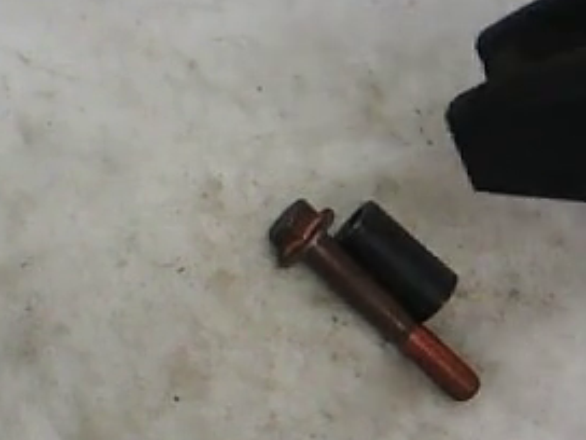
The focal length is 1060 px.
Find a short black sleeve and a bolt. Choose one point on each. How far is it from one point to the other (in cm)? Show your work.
Short black sleeve: at (393, 257), depth ~ 28.7 cm
Bolt: at (373, 298), depth ~ 28.6 cm
Offset across the image ~ 1.2 cm
Depth offset = 28.7 - 28.6 = 0.1 cm
Distance = sqrt(offset across the image**2 + depth offset**2) = sqrt(1.2**2 + 0.1**2) = 1.2 cm
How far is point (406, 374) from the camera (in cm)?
29.6
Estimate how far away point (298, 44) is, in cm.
30.9
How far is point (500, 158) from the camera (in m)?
0.215
